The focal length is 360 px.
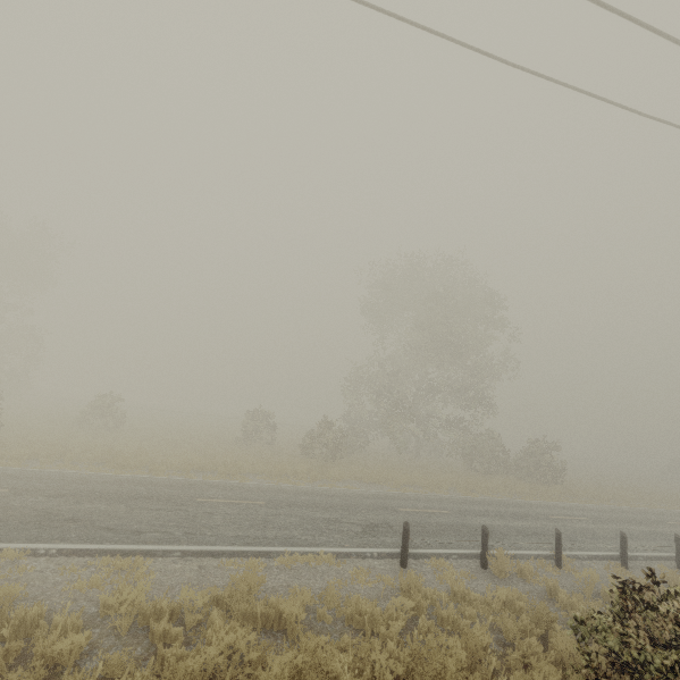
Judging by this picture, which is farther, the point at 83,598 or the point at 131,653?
the point at 83,598

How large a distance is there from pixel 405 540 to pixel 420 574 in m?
0.82

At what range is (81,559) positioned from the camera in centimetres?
770

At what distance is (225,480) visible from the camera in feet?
54.1

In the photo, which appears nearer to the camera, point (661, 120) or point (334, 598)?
point (334, 598)

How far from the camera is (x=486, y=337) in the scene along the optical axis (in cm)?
3043

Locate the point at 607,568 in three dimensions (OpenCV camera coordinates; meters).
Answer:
(8.25, 7.03, 11.22)

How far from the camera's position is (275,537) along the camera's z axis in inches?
387

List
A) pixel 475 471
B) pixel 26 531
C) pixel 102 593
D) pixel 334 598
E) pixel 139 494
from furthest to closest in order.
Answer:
pixel 475 471, pixel 139 494, pixel 26 531, pixel 334 598, pixel 102 593

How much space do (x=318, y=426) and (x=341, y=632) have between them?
61.4ft

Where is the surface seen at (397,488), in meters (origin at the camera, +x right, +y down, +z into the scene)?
(3.14, 8.05, 19.68)

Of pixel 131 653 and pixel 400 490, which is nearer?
pixel 131 653

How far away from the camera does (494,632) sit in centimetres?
701

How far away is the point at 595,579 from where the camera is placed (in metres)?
8.89

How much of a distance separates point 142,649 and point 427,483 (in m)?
18.0

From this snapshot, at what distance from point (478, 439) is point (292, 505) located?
66.1 ft

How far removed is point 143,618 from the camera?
5.91 meters

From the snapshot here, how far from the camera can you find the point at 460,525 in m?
13.1

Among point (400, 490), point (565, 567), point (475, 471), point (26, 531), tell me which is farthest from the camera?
point (475, 471)

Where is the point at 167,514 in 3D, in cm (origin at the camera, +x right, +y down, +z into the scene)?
(-487, 495, 1036)

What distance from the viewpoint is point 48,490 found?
1105 centimetres

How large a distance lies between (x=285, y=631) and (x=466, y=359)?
24.2 meters

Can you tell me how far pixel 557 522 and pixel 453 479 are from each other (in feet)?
29.5
